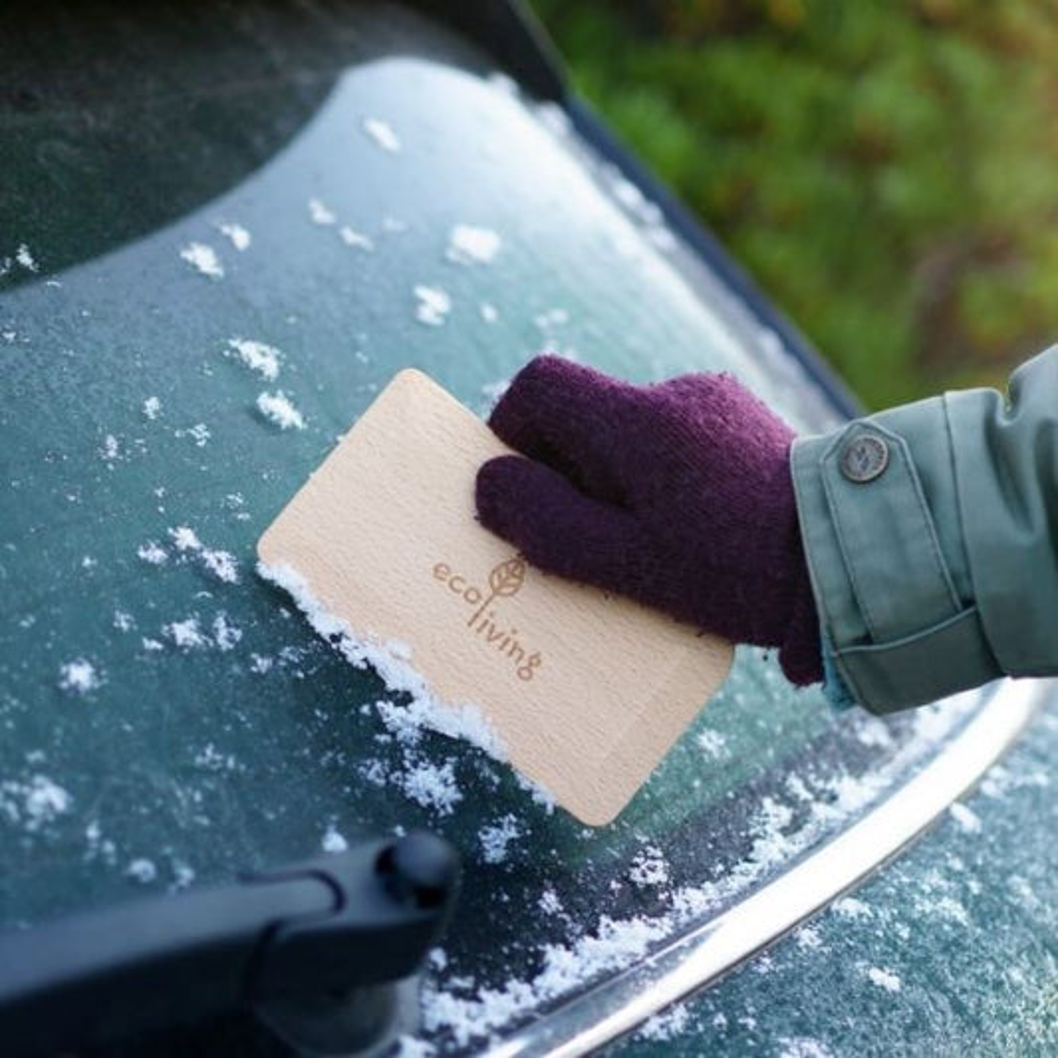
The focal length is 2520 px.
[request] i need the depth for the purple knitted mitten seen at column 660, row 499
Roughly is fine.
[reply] 35 inches
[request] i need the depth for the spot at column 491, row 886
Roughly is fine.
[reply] 33 inches
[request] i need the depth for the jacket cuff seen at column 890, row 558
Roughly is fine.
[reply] 36 inches
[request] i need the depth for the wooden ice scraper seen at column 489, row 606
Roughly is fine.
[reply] 35 inches
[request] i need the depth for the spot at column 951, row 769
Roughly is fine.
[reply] 40 inches
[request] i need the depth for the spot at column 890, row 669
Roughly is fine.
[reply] 36 inches
